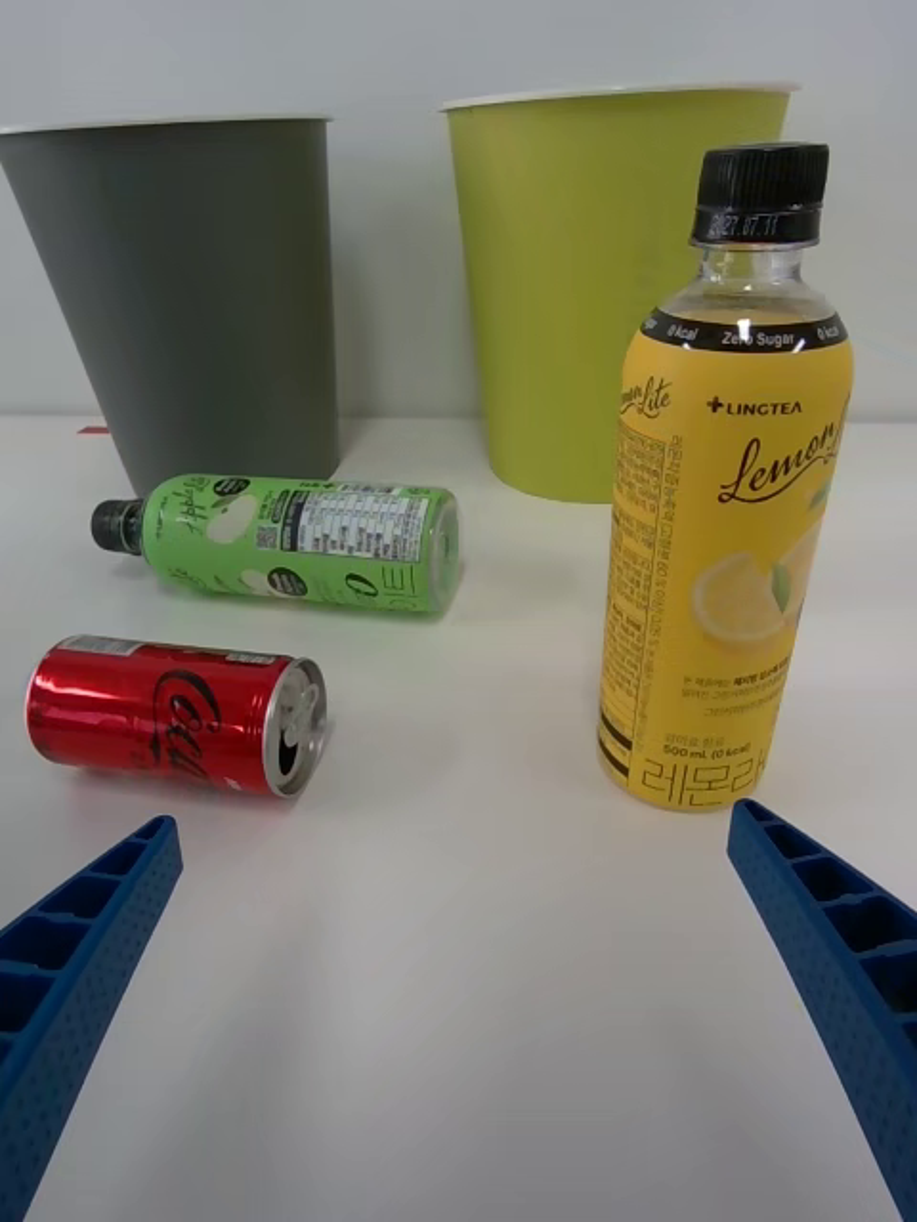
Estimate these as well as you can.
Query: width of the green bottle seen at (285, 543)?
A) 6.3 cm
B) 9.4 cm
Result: A
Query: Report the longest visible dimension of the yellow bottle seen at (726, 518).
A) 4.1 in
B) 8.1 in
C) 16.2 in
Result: B
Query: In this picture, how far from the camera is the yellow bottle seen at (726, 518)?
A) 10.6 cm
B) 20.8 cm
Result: B
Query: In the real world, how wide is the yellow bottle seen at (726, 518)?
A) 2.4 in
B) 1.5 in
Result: A
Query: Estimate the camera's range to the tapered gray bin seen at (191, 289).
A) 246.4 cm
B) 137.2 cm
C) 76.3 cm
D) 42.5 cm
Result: D
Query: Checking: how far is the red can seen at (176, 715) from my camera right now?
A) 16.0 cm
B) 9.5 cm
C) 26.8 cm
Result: C
